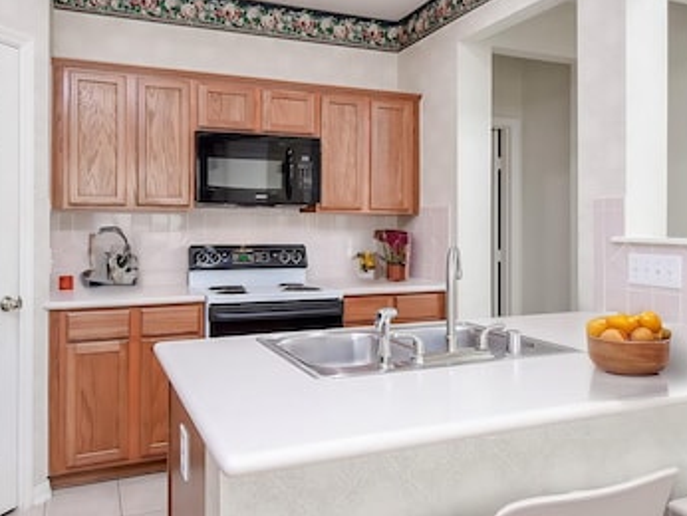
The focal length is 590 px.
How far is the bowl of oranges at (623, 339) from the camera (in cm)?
129.3
